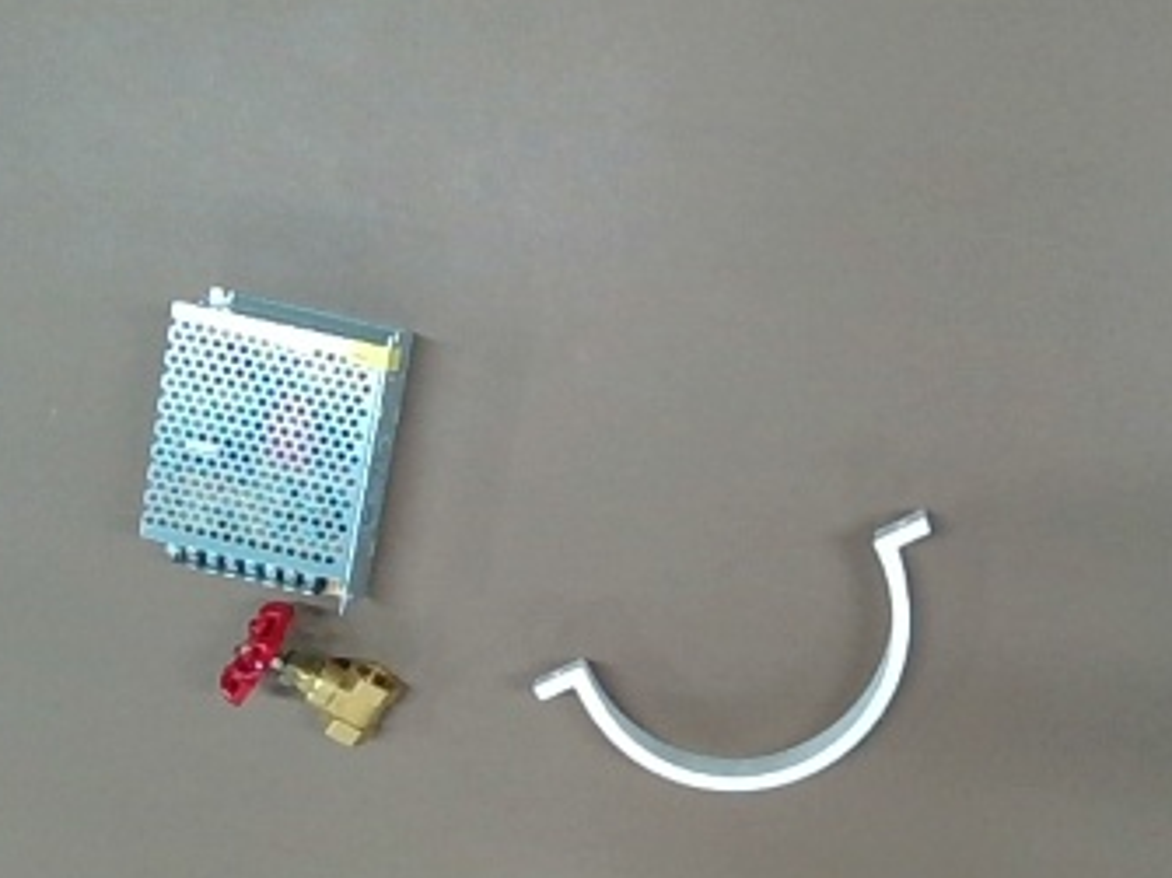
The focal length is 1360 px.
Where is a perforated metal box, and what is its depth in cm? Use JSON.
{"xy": [285, 397], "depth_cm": 60.2}
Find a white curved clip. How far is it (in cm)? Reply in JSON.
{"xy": [687, 771], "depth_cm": 63.9}
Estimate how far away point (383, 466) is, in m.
0.626
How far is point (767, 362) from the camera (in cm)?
62.8
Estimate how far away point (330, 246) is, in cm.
62.7
